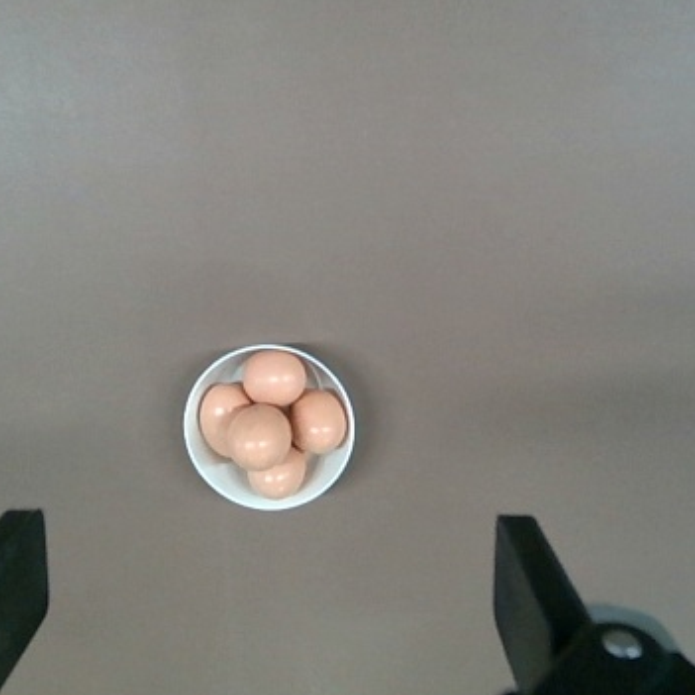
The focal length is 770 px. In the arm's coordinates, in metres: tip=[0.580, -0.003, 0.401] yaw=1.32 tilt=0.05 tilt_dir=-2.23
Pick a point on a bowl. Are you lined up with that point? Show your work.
Bowl: at (224, 476)
Where the gripper would land: (330, 280)
Offset right in the picture ≈ -0.075 m
Offset up in the picture ≈ -0.134 m
Picture right, in the arm's axes = (cos(yaw), sin(yaw)) = (cos(1.32), sin(1.32)) = (0.248, 0.969)
Picture up, in the arm's axes = (-sin(yaw), cos(yaw)) = (-0.969, 0.248)
Move = offset right * picture right + offset up * picture up = -0.075 * (0.248, 0.969) + (-0.134) * (-0.969, 0.248) = (0.111, -0.106) m
Goal = tip + move = (0.580, -0.003) + (0.111, -0.106) = (0.691, -0.109) m
Distance to move = sqrt(0.111^2 + (-0.106)^2) = 0.153 m
Lined up (within 0.02 m)? 0.153 >= 0.02, so no
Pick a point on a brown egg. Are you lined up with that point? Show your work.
Brown egg: at (258, 436)
Where the gripper would land: (330, 280)
Offset right in the picture ≈ -0.047 m
Offset up in the picture ≈ -0.096 m
Picture right, in the arm's axes = (cos(yaw), sin(yaw)) = (cos(1.32), sin(1.32)) = (0.248, 0.969)
Picture up, in the arm's axes = (-sin(yaw), cos(yaw)) = (-0.969, 0.248)
Move = offset right * picture right + offset up * picture up = -0.047 * (0.248, 0.969) + (-0.096) * (-0.969, 0.248) = (0.081, -0.069) m
Goal = tip + move = (0.580, -0.003) + (0.081, -0.069) = (0.661, -0.072) m
Distance to move = sqrt(0.081^2 + (-0.069)^2) = 0.106 m
Lined up (within 0.02 m)? 0.106 >= 0.02, so no
